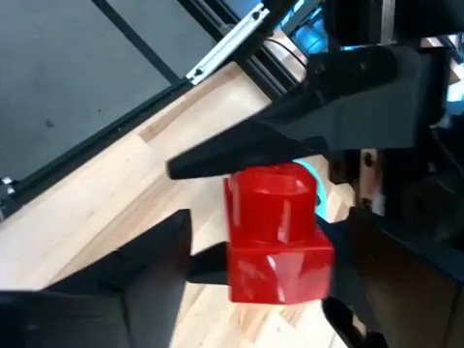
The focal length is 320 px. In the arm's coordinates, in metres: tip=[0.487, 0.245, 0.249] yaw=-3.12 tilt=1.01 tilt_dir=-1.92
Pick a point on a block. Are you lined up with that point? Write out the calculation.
Block: pixel (275, 237)
Spot straight below the gripper: (277, 225)
Error right in the picture ≈ -0.005 m
Error up in the picture ≈ -0.007 m
Picture right, in the arm's axes = (cos(yaw), sin(yaw)) = (cos(-3.12), sin(-3.12)) = (-1.000, -0.022)
Picture up, in the arm's axes = (-sin(yaw), cos(yaw)) = (0.022, -1.000)
Move = error right × picture right + error up × picture up = -0.005 × (-1.000, -0.022) + (-0.007) × (0.022, -1.000) = (0.005, 0.007) m
Goal = tip + move = (0.487, 0.245) + (0.005, 0.007) = (0.492, 0.252) m
Distance to move = √(0.005² + 0.007²) = 0.009 m
Lined up (within 0.02 m)? 0.009 < 0.02, so yes
